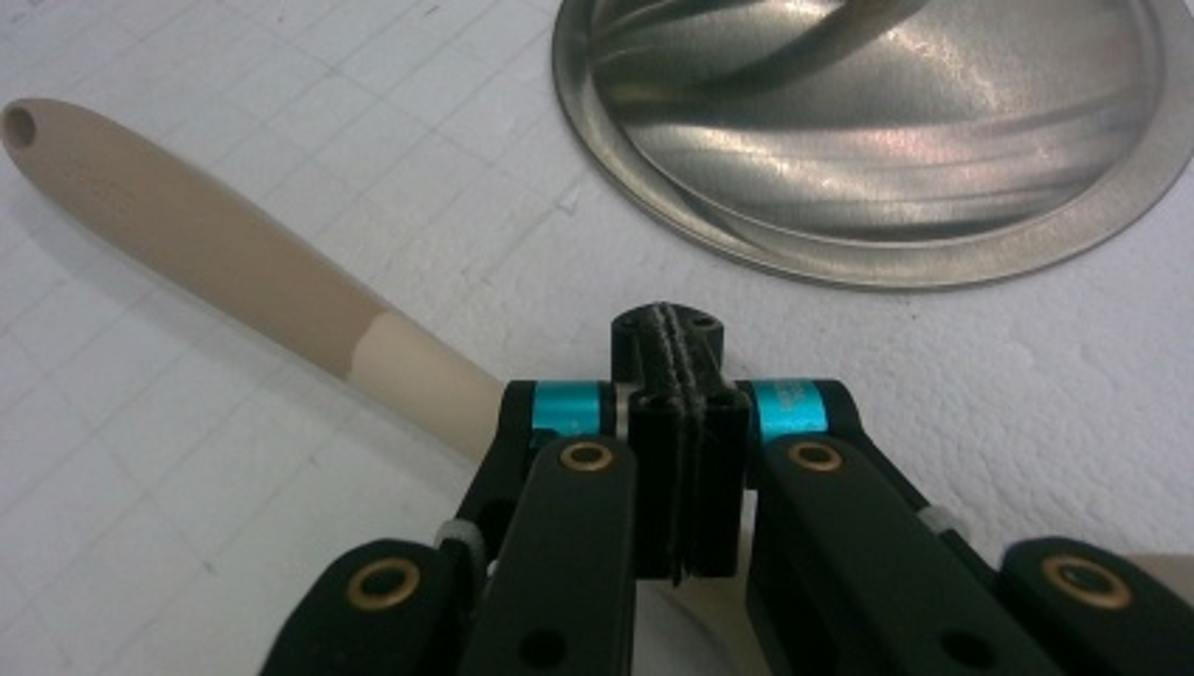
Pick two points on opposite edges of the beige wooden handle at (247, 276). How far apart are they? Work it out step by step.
True size ≈ 2.0 cm
Edges: (227, 310), (278, 226)
Size in pixels = √((278 - 227)² + (310 - 226)²) = 98 px
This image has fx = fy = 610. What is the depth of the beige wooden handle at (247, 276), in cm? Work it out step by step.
Depth = focal length × true size / size in pixels = 610 × 2.0 / 98 = 12.4 cm
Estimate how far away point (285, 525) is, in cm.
10.9
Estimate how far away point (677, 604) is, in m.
0.09
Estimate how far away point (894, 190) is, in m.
0.12
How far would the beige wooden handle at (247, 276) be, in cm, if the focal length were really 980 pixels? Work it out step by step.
Depth = focal length × true size / size in pixels = 980 × 2.0 / 98 = 20.0 cm
